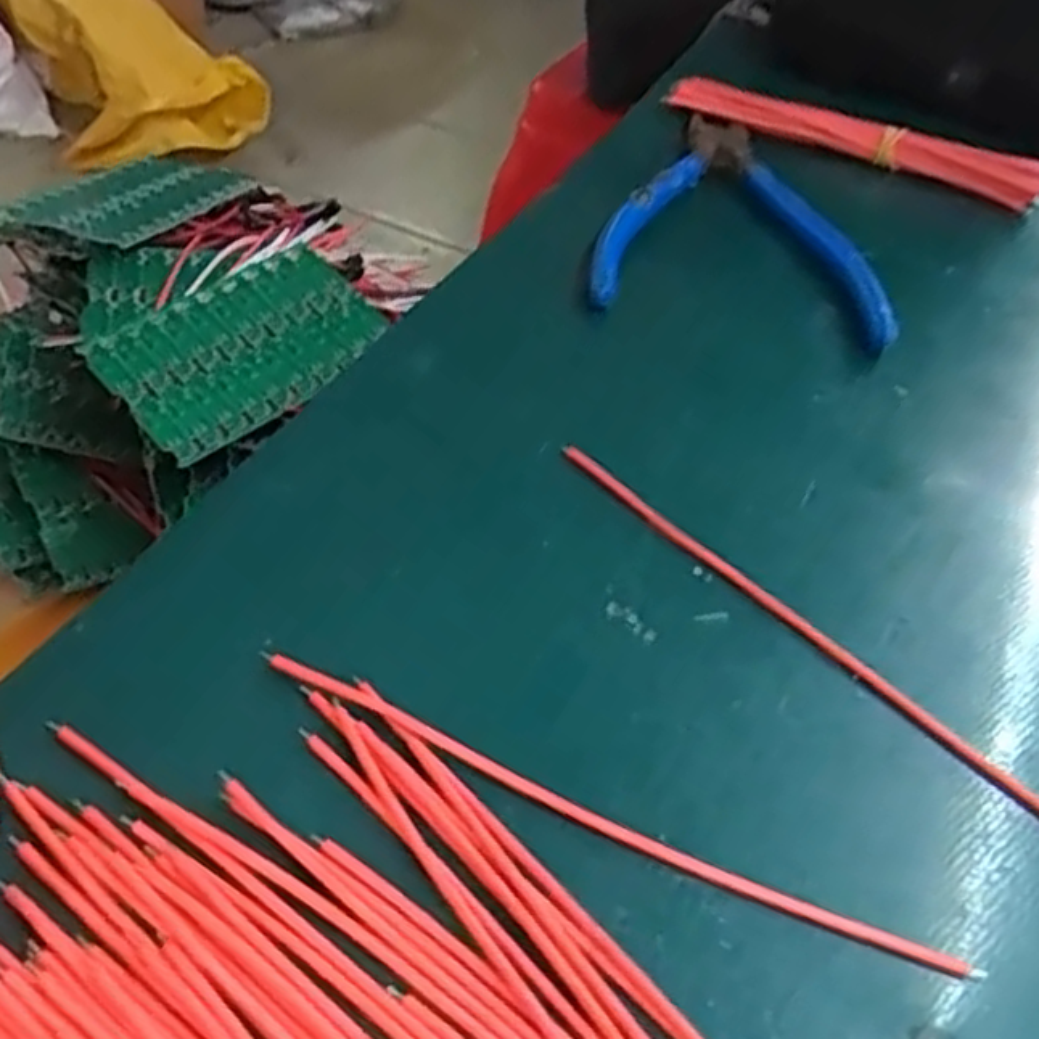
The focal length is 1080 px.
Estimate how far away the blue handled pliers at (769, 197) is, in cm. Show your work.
Edges: (586, 277), (899, 329)
Physical size across the line of sight ~ 11.3 cm
Apparent size = sqrt((899 - 586)**2 + (329 - 277)**2) = 317 px
Distance from the camera = focal length * physical size / apparent size = 1080 * 11.3 / 317 = 38.5 cm
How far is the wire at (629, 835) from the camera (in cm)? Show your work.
Edges: (267, 659), (954, 975)
Physical size across the line of sight ~ 14.3 cm
Apparent size = sqrt((954 - 267)**2 + (975 - 659)**2) = 756 px
Distance from the camera = focal length * physical size / apparent size = 1080 * 14.3 / 756 = 20.4 cm
